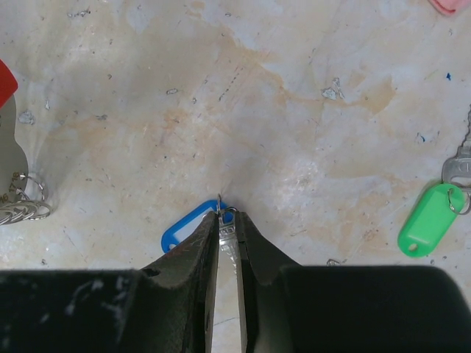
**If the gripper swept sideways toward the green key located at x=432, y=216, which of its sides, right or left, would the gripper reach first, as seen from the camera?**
left

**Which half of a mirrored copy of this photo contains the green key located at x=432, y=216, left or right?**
left

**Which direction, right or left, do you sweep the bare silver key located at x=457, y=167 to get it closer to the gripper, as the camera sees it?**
left

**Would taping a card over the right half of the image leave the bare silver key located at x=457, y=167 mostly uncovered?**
no

